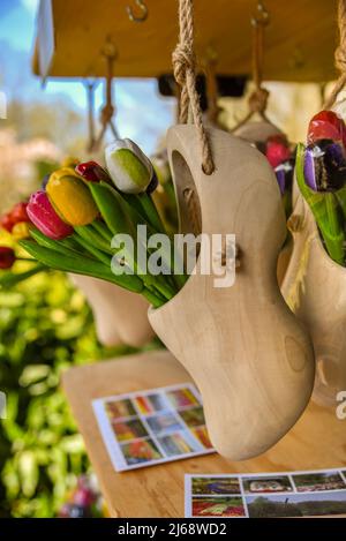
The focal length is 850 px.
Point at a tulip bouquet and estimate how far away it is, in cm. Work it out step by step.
Pixel: (99, 218)
Edge pixels: (53, 172), (173, 295)
Size in the image = sqrt((173 - 53)^2 + (295 - 172)^2) = 172 px
Physical size ≈ 13.4 cm
Depth = focal length * physical size / size in the image = 850 * 13.4 / 172 = 66.2 cm
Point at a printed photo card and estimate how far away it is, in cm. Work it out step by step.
Pixel: (152, 426)
Edge pixels: (100, 430), (204, 422)
Size in the image = sqrt((204 - 100)^2 + (430 - 422)^2) = 104 px
Physical size ≈ 11.4 cm
Depth = focal length * physical size / size in the image = 850 * 11.4 / 104 = 93.2 cm
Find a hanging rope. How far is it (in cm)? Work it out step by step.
Pixel: (107, 98)
Edge pixels: (97, 149), (111, 43)
Size in the image = sqrt((111 - 97)^2 + (149 - 43)^2) = 107 px
Physical size ≈ 12.4 cm
Depth = focal length * physical size / size in the image = 850 * 12.4 / 107 = 98.5 cm
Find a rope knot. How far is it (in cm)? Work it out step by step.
Pixel: (182, 62)
Edge pixels: (181, 85), (183, 45)
Size in the image = sqrt((183 - 181)^2 + (85 - 45)^2) = 40 px
Physical size ≈ 3.0 cm
Depth = focal length * physical size / size in the image = 850 * 3.0 / 40 = 63.8 cm
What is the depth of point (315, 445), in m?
0.846
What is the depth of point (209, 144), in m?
0.630
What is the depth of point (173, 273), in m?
0.665
